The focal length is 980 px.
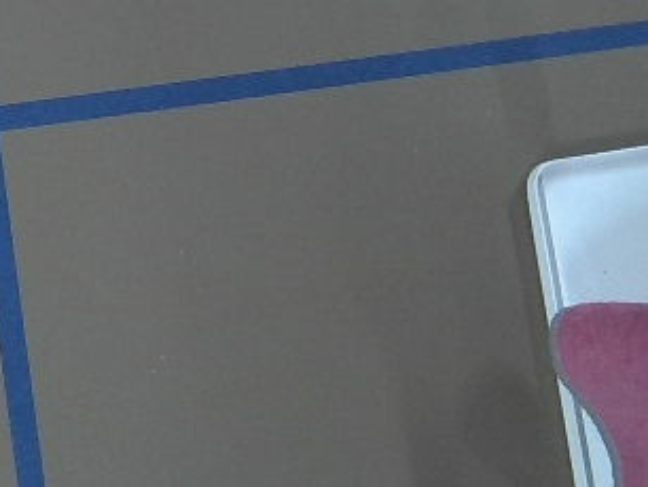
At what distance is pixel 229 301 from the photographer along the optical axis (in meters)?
0.386

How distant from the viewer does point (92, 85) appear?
374 mm

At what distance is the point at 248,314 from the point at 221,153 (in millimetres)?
64

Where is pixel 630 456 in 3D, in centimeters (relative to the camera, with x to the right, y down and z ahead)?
(10.8, 7.5, 37.5)

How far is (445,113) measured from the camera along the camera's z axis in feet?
1.328

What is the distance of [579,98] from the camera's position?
417 mm

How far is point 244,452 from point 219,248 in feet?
0.260

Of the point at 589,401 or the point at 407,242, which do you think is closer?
the point at 589,401

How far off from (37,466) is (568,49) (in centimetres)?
27.0

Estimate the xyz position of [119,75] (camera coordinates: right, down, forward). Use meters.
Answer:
(-0.080, -0.066, 0.376)

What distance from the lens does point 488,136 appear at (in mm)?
409

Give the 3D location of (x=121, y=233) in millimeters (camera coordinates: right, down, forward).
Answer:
(-78, -3, 377)

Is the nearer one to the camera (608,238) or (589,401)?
(589,401)

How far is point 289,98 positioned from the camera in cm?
39.1

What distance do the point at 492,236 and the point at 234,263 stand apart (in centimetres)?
10.5

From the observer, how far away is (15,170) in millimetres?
368

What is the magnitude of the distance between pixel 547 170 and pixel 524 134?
0.017m

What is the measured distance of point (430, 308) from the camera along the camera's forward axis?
0.404 m

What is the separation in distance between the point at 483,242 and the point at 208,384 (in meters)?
0.124

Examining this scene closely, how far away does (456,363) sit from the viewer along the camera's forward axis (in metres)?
0.406
